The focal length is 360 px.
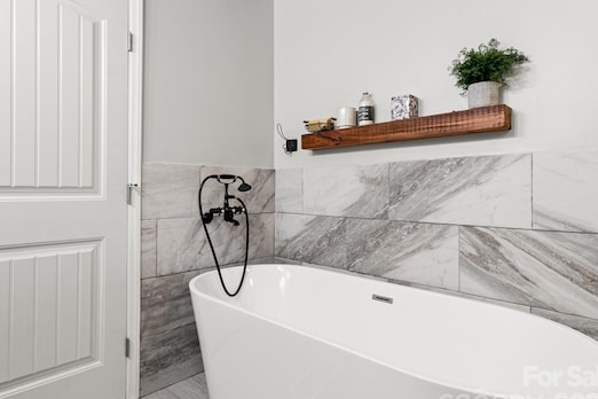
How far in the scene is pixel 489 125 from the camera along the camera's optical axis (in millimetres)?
1624

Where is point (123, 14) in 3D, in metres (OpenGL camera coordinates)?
(-0.93, 0.98, -1.81)

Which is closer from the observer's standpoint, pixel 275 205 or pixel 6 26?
pixel 6 26

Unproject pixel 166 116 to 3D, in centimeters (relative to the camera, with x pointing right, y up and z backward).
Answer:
(-77, 48, -203)

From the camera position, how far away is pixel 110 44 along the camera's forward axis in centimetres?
177

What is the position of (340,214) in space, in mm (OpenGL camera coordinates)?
(256, -95, -2273)

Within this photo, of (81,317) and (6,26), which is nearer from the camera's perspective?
(6,26)

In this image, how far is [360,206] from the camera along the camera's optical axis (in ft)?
7.17

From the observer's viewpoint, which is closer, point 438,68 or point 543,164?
point 543,164

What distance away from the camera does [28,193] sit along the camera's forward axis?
154 centimetres

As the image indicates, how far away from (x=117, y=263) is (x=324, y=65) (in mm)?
1748

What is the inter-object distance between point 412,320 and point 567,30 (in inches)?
55.0

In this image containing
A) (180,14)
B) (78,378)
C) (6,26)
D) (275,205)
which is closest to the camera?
(6,26)

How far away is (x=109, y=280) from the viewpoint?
1804mm

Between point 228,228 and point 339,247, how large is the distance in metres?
0.73

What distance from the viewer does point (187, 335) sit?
215 centimetres

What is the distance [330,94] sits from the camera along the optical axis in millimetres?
2357

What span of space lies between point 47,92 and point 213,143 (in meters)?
0.94

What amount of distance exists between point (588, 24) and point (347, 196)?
1324 millimetres

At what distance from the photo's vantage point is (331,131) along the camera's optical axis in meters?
2.23

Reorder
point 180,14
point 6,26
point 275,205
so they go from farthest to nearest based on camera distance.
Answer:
point 275,205, point 180,14, point 6,26

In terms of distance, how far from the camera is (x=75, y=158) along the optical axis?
1672 millimetres

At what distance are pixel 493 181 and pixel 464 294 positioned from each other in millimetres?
553
